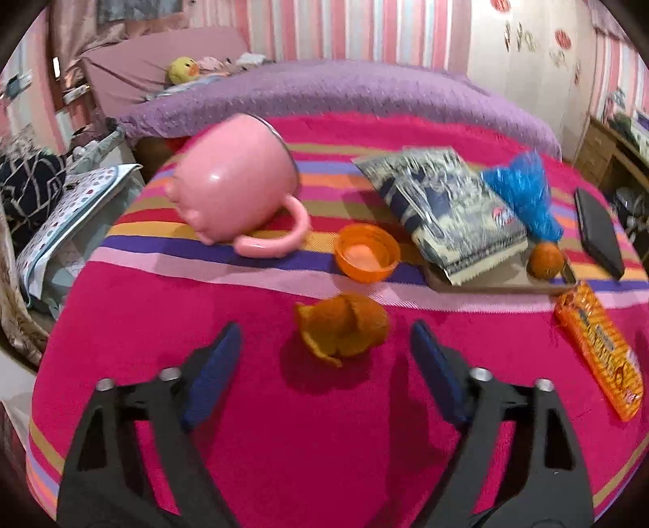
Operator: Does the spot at (138, 282) appear closer to the camera than the spot at (297, 457) in this picture? True or false?
Robot: False.
Operator: which one closer to camera, the spot at (412, 269) or the spot at (206, 113)? Reply in plain English.
Robot: The spot at (412, 269), I think.
Operator: 0.1 m: is the spot at (320, 282) farther than that from the camera? True or false?
Robot: True.
Operator: What's the range from the camera to the spot at (246, 102) (m)? Round it. Reply in plain English.
Robot: About 0.76 m from the camera.
Operator: How much distance separates the camera from the spot at (400, 362) (m)? Round it. Reply in plain English.
Robot: I'd estimate 0.11 m.
Operator: What's the spatial distance between the spot at (297, 457) and the spot at (412, 269) (m)? Round it. Reply in plain English.
Robot: Estimated: 0.12 m.
Operator: What's the length of the vector from the spot at (206, 113) to the spot at (138, 282) (m)? Round it. Reply in plain English.
Robot: roughly 0.95 m
